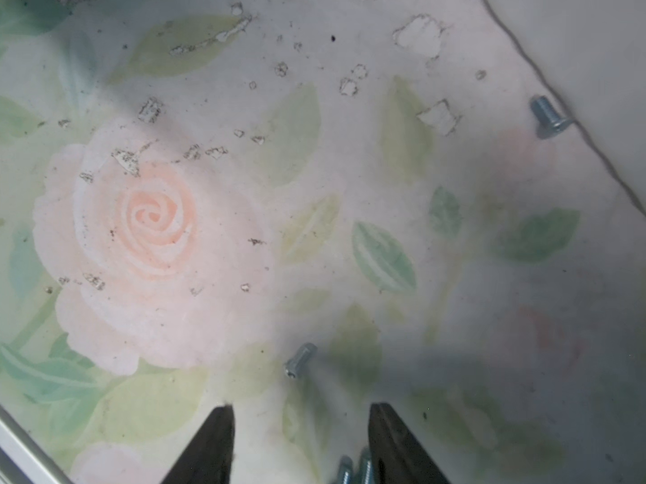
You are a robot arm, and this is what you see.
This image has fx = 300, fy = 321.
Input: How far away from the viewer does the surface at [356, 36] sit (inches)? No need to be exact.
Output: I'd say 6 inches.
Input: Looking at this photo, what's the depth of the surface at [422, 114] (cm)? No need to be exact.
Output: Close to 14 centimeters.
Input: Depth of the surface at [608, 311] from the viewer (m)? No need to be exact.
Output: Depth: 0.14 meters.
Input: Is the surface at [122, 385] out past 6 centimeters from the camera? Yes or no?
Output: Yes
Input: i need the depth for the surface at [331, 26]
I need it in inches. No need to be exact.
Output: About 6 inches.
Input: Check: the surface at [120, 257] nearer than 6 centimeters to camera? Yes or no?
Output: No
